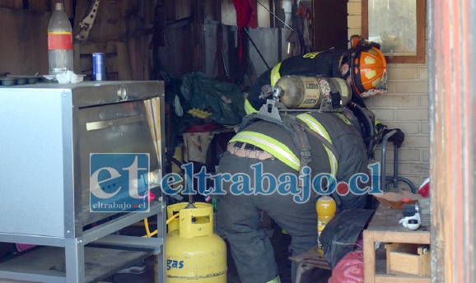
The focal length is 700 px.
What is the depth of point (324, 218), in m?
4.695
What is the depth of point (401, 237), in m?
3.365
